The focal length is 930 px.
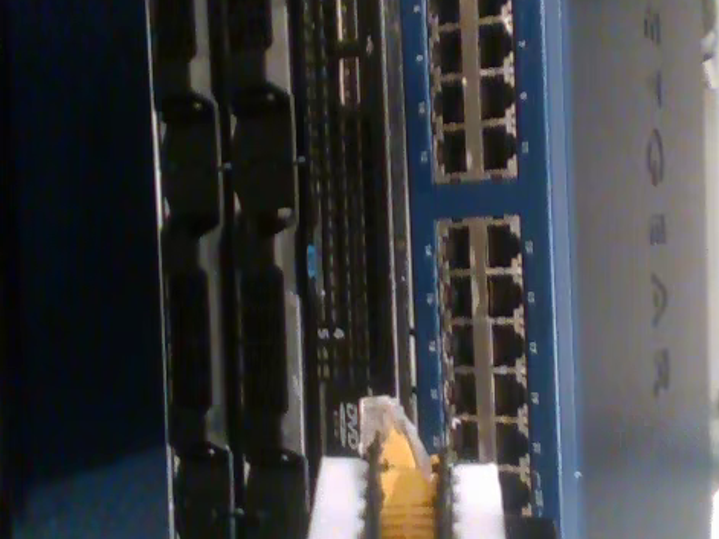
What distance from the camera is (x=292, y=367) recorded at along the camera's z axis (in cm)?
27.7

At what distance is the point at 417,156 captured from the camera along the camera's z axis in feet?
0.878

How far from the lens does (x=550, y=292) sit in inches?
9.89

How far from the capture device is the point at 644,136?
0.340 m

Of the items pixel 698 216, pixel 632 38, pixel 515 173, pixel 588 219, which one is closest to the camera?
pixel 515 173

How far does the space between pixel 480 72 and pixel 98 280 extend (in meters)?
0.145

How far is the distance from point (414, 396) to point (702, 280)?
216 mm

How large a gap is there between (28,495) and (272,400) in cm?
11.7

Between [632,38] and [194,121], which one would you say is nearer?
[194,121]

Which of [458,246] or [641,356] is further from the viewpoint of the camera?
[641,356]

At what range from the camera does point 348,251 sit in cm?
27.0

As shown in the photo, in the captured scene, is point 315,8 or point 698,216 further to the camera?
point 698,216

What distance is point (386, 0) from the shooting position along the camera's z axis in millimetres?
262

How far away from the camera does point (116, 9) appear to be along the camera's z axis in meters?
0.301

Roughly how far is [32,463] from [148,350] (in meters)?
0.072

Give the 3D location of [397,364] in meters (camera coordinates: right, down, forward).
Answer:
(0.011, 0.027, 0.266)

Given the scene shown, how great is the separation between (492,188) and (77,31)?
0.150 meters

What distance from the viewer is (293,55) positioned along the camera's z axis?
272 millimetres

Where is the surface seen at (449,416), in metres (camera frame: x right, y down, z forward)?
(0.026, 0.043, 0.268)

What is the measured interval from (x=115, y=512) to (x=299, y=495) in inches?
4.53

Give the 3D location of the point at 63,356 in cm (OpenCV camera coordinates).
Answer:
(-10.1, 3.0, 32.7)

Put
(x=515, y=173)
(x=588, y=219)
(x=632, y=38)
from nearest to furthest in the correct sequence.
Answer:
(x=515, y=173), (x=588, y=219), (x=632, y=38)

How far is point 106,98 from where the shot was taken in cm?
30.6
